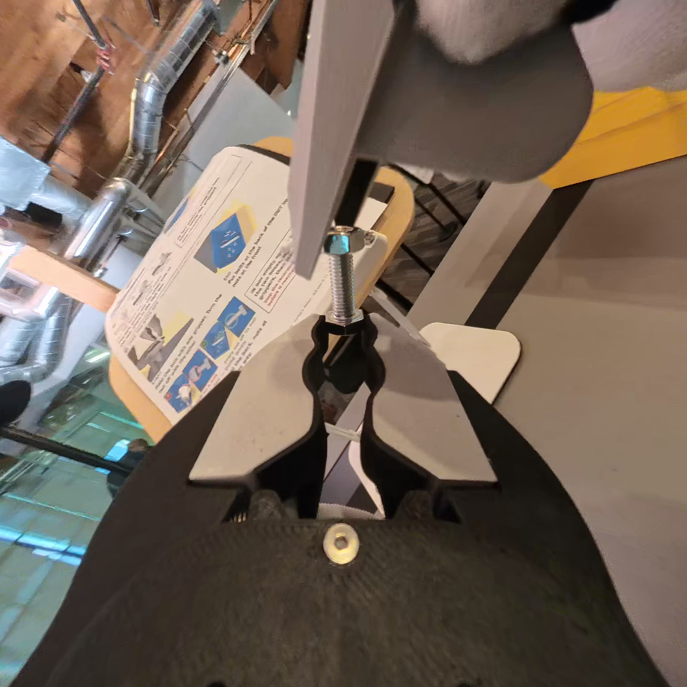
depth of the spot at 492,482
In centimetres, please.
6.2 cm
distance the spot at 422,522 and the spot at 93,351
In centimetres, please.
469.2 cm
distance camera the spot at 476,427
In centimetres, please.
7.4 cm
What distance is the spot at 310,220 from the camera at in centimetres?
7.8 cm
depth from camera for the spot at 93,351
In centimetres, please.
356.9 cm
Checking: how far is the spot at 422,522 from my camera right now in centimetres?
5.2 cm
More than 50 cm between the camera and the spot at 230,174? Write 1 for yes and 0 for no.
0
